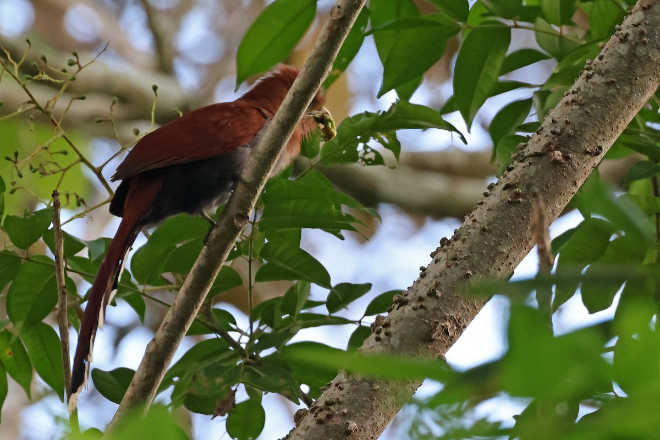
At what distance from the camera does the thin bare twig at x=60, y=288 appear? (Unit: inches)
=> 38.0 in.
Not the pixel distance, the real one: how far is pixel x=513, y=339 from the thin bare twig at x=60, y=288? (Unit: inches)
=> 21.0 in.
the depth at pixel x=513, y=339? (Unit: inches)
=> 21.7 in.
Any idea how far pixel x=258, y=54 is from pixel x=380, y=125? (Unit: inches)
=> 6.4 in.
